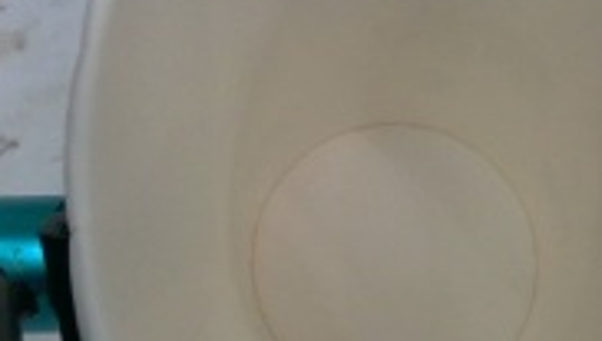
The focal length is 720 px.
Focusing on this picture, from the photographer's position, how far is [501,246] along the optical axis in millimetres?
158

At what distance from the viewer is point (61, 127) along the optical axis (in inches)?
7.60

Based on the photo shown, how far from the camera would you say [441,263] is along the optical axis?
0.521 ft

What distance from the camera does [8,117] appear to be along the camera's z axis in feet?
0.64

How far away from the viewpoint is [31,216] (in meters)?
0.08

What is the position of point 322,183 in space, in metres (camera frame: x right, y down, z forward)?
(0.005, 0.003, 0.164)

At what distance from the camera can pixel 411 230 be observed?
0.16m

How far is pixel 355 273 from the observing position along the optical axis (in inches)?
6.27

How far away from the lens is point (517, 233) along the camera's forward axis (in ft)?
0.52

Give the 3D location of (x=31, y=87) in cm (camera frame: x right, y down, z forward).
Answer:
(-7.1, -2.2, 19.7)

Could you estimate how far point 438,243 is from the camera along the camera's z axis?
160 mm
